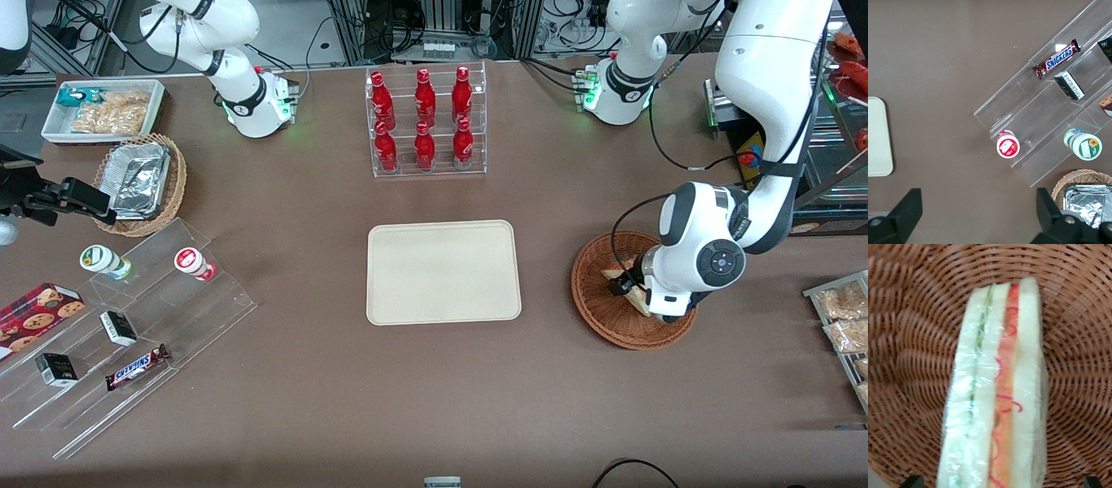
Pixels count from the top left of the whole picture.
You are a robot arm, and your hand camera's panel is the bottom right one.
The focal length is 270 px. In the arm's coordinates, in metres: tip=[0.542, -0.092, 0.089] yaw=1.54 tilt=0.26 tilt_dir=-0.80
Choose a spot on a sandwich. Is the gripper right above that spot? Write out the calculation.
Sandwich: at (992, 410)
Where the gripper would land: (1006, 479)
Gap right in the image ~ -0.004 m
Gap up in the image ~ 0.047 m
Image right, in the arm's axes = (cos(yaw), sin(yaw)) = (cos(1.54), sin(1.54)) = (0.031, 1.000)
Image up, in the arm's axes = (-sin(yaw), cos(yaw)) = (-1.000, 0.031)
Move = gap right * image right + gap up * image up = -0.004 * (0.031, 1.000) + 0.047 * (-1.000, 0.031) = (-0.047, -0.003) m
Goal = tip + move = (0.542, -0.092) + (-0.047, -0.003) = (0.495, -0.095) m
Length of the move = sqrt((-0.047)**2 + (-0.003)**2) = 0.047 m
Lined up (within 0.02 m)? 0.047 >= 0.02, so no
